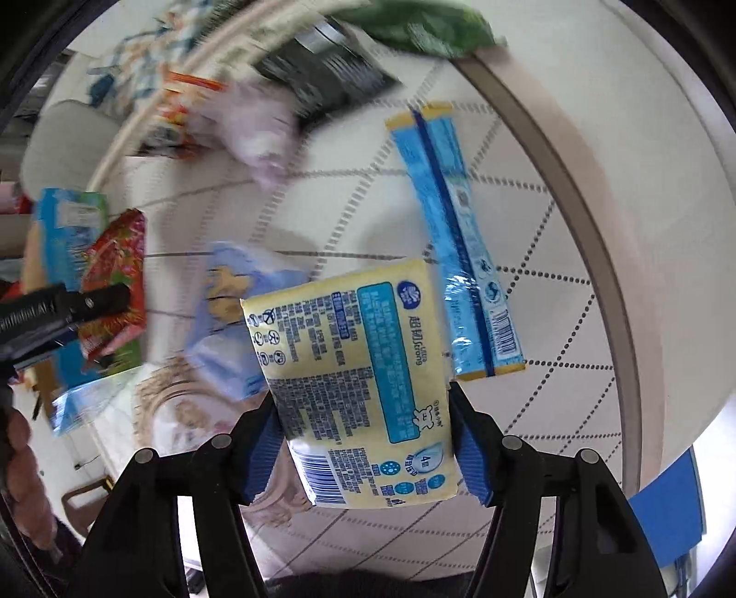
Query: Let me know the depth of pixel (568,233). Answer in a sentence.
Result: The range from the camera to pixel (568,233) is 129 mm.
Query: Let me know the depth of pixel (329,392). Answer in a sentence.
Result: The range from the camera to pixel (329,392) is 97 mm.
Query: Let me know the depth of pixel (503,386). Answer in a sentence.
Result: The range from the camera to pixel (503,386) is 149 mm.
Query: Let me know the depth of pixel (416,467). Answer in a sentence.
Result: The range from the camera to pixel (416,467) is 96 mm.
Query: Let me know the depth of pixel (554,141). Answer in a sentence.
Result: The range from the camera to pixel (554,141) is 122 mm.
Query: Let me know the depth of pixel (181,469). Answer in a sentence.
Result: The range from the camera to pixel (181,469) is 64 mm.
